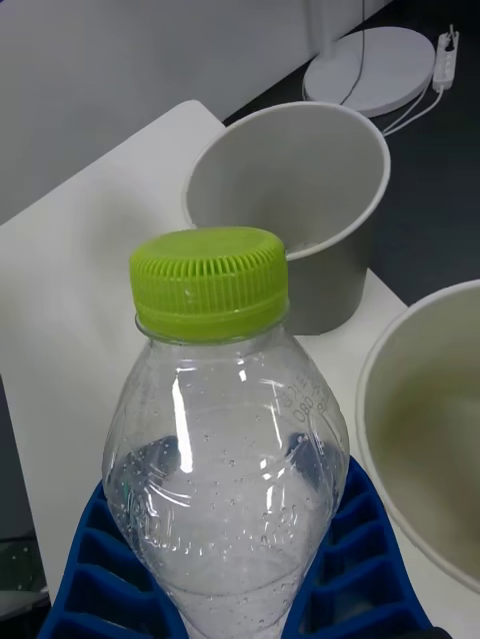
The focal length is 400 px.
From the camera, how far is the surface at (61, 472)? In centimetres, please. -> approximately 57.6 cm
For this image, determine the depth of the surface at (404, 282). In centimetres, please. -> approximately 133.5 cm
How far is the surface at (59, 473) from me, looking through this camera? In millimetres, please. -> approximately 576 mm
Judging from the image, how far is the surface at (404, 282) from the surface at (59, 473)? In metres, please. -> approximately 1.185 m
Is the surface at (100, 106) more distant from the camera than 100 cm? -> yes
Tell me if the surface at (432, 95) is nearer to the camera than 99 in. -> yes
